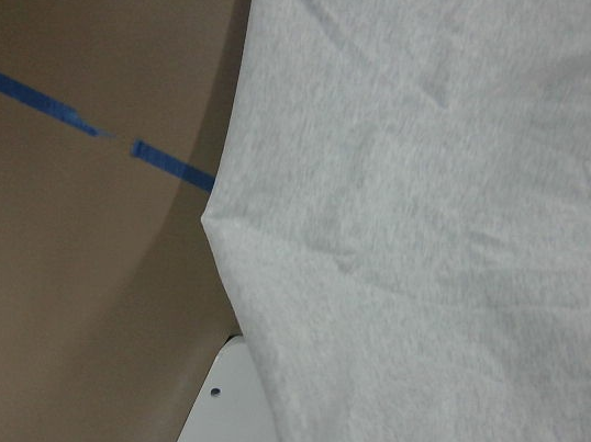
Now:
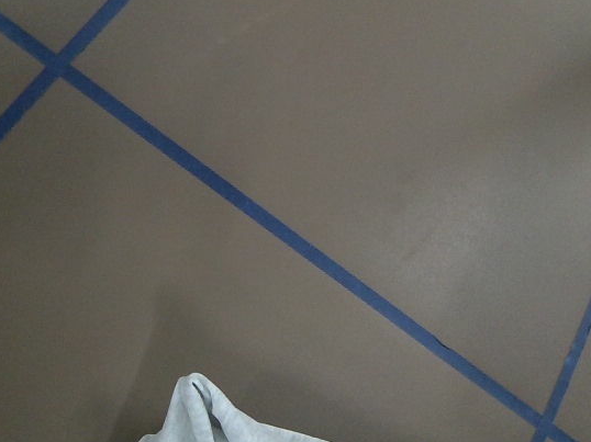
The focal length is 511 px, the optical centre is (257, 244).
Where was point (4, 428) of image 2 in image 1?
out of view
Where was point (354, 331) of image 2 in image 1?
out of view
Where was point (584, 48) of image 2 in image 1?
out of view
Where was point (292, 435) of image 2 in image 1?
out of view
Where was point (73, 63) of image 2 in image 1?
out of view
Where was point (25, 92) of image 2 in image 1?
out of view
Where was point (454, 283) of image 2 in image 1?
out of view
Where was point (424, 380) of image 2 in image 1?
out of view
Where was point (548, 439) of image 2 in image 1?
out of view
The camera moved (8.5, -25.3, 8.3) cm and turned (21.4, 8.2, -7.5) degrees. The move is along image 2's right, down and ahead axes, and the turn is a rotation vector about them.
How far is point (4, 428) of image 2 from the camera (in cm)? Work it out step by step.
Match in image 1: out of view, so can't triangulate
Estimated depth ≈ 27.1 cm
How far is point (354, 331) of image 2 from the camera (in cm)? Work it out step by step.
Match in image 1: out of view, so can't triangulate
Estimated depth ≈ 32.8 cm
